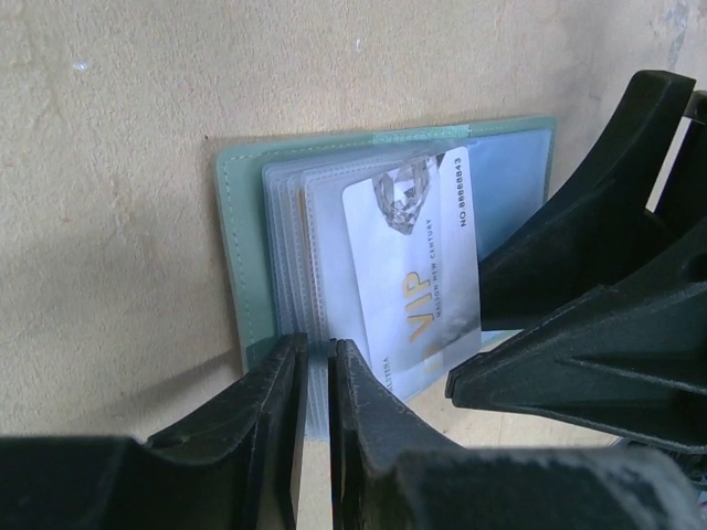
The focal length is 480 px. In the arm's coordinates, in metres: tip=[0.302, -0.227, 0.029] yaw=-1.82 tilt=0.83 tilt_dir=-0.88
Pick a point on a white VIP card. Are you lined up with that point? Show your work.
White VIP card: pixel (409, 204)
Spot straight below the gripper: (313, 343)
Error right in the picture ≈ 0.035 m
Error up in the picture ≈ 0.043 m
Picture right, in the arm's axes = (cos(yaw), sin(yaw)) = (cos(-1.82), sin(-1.82)) = (-0.247, -0.969)
Picture up, in the arm's axes = (-sin(yaw), cos(yaw)) = (0.969, -0.247)
Move = error right × picture right + error up × picture up = 0.035 × (-0.247, -0.969) + 0.043 × (0.969, -0.247) = (0.033, -0.045) m
Target = tip + move = (0.302, -0.227) + (0.033, -0.045) = (0.335, -0.272) m
Distance to move = √(0.033² + (-0.045)²) = 0.056 m
Lined up (within 0.02 m)? 0.056 ≥ 0.02, so no
